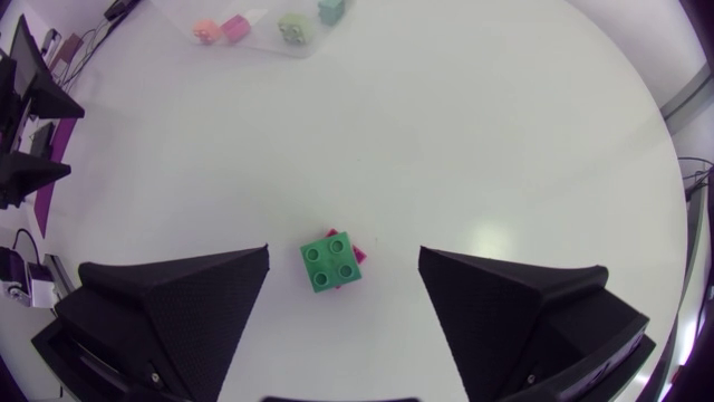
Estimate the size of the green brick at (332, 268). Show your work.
True span ≈ 3.1 cm
Edge pixels: (323, 239), (338, 286)
Span in the image = √((338 − 323)² + (286 − 239)²) = 49 px
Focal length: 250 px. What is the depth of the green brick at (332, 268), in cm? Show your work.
Distance from the camera = focal length × true span / span in the image = 250 × 3.1 / 49 = 15.8 cm
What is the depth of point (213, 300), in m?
0.068
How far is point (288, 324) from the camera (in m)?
0.183
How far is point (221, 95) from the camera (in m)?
0.256
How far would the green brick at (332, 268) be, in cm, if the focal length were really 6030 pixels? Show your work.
Distance from the camera = focal length × true span / span in the image = 6030 × 3.1 / 49 = 381.5 cm
